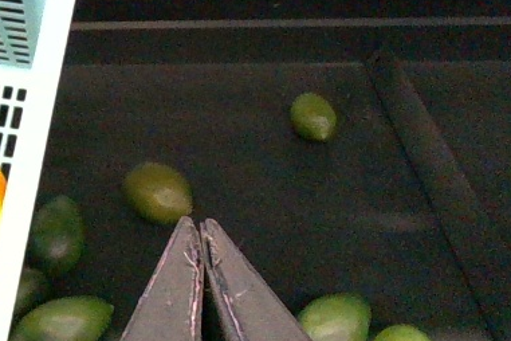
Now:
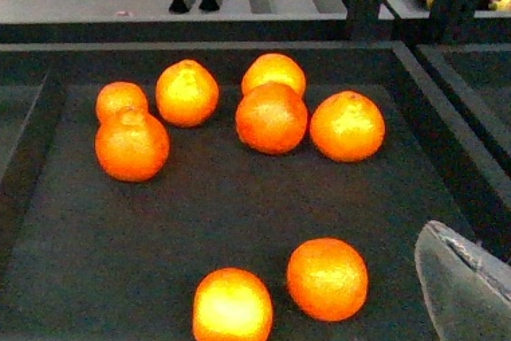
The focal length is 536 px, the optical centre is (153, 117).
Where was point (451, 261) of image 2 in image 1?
on the gripper
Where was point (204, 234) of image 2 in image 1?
hidden
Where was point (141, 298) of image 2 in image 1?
hidden
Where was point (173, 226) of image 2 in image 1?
hidden
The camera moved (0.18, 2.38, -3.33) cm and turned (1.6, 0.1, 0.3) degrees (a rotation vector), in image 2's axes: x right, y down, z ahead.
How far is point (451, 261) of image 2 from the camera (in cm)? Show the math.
Same point in image 1: it moves with the camera, so can't triangulate
Depth ≈ 8.9 cm
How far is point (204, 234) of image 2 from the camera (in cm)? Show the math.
Same point in image 1: hidden, so can't triangulate
Depth ≈ 63.8 cm
